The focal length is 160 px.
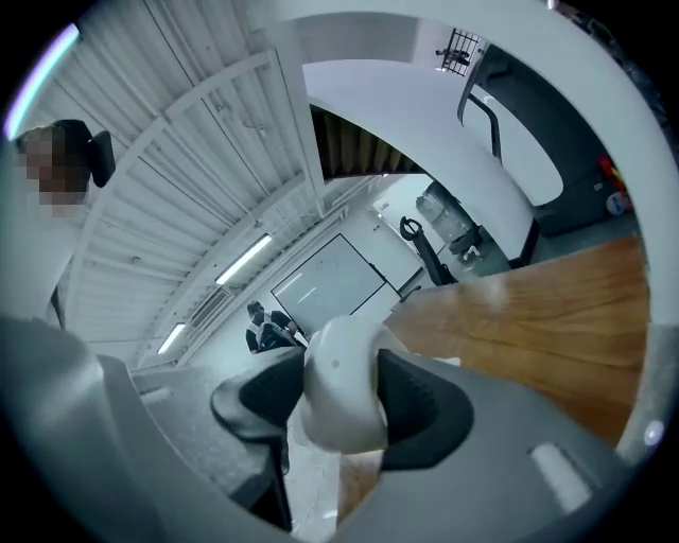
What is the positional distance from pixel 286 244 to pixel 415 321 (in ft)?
11.433

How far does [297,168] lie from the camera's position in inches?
83.82

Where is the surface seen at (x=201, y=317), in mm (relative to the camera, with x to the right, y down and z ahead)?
(-2910, 978, 2642)

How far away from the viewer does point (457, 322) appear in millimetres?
358

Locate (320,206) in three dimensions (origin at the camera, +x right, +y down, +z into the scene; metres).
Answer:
(-0.373, -1.221, 2.888)

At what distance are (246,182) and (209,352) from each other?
416.5cm

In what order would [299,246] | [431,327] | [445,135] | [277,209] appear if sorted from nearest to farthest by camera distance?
[431,327] → [445,135] → [277,209] → [299,246]

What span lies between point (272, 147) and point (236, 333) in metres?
3.845

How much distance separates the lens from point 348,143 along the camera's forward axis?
1.959 m

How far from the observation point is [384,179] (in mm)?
3831

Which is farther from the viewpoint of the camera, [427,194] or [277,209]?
[277,209]

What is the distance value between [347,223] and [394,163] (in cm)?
174.5

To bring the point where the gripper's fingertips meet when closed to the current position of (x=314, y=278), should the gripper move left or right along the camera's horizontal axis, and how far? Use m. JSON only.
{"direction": "left", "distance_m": 0.316}

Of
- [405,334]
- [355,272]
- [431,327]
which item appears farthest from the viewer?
[355,272]

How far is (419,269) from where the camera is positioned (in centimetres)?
354.4

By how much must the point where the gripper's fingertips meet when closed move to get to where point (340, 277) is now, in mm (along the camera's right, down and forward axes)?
(-1, 26, 1816)

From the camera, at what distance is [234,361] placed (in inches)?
124.25

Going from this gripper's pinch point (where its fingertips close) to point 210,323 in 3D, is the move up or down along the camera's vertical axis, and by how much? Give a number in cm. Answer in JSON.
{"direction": "down", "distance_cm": 116.2}

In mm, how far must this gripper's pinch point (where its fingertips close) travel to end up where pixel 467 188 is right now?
1222

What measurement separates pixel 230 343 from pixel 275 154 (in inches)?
159.01

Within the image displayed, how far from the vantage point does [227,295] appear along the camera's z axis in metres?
2.843

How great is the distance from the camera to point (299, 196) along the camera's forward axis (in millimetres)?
2641

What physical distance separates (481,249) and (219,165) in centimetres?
317.9

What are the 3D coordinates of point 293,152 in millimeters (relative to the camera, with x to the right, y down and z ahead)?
(-647, -1623, 1847)

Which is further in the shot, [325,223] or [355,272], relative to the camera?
[325,223]

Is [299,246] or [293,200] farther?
[299,246]

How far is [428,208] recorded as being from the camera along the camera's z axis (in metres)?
2.135
